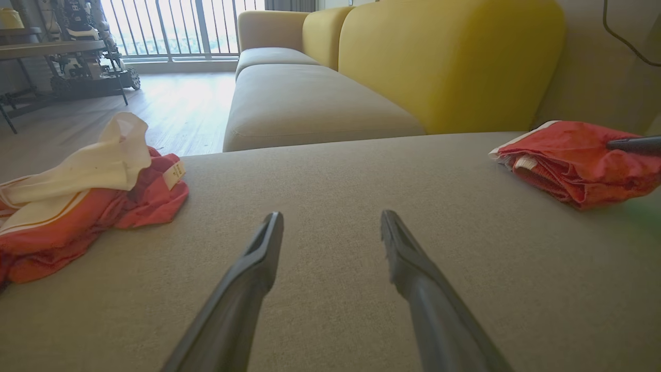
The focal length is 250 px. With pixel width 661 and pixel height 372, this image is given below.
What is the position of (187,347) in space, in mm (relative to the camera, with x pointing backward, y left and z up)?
(-53, 31, -32)

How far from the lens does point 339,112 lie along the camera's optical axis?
70.8 cm

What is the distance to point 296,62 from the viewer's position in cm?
166.7

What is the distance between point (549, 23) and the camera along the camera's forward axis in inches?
23.57

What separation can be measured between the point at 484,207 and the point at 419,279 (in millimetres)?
279

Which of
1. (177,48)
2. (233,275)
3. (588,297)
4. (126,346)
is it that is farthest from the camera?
(177,48)

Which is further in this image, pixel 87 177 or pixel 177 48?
pixel 177 48

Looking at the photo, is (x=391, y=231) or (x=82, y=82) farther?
(x=82, y=82)

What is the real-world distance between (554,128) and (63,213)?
2.071 feet

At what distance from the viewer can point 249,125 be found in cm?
64.7

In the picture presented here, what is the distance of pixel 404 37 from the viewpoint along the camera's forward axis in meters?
0.867

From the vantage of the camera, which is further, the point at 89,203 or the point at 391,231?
the point at 89,203

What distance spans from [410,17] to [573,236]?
2.834 feet

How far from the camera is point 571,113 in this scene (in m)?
0.657

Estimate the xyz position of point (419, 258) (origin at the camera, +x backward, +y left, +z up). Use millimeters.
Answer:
(-80, -28, -19)

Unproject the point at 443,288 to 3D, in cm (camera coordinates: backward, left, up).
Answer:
(-6.9, -3.1, -2.5)

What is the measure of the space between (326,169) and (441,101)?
1.776 ft

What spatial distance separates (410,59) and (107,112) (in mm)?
2189

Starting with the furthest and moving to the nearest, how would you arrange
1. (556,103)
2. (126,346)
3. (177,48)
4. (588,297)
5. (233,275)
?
(177,48), (556,103), (588,297), (126,346), (233,275)

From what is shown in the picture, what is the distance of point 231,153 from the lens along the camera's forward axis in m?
0.429

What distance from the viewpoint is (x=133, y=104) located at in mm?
2012

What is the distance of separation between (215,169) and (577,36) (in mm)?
919

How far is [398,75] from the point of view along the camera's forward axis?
0.917 meters
